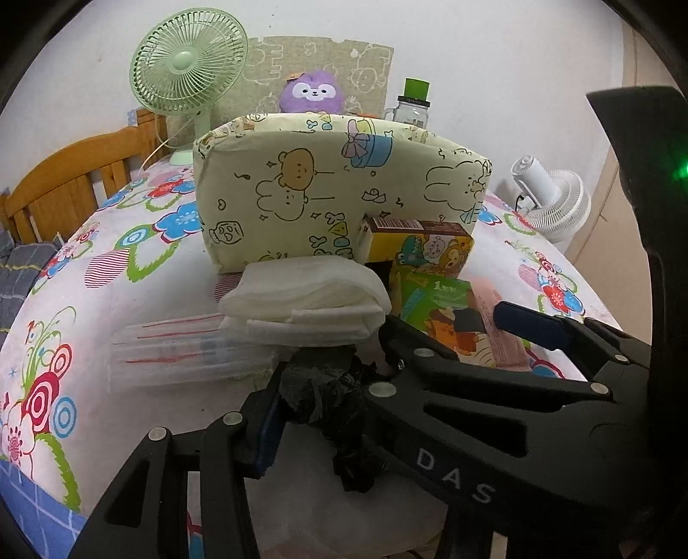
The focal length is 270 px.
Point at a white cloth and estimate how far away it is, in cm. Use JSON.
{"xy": [306, 301], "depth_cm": 10.6}
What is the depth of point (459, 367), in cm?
7.4
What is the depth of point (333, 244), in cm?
17.3
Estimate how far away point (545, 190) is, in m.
0.561
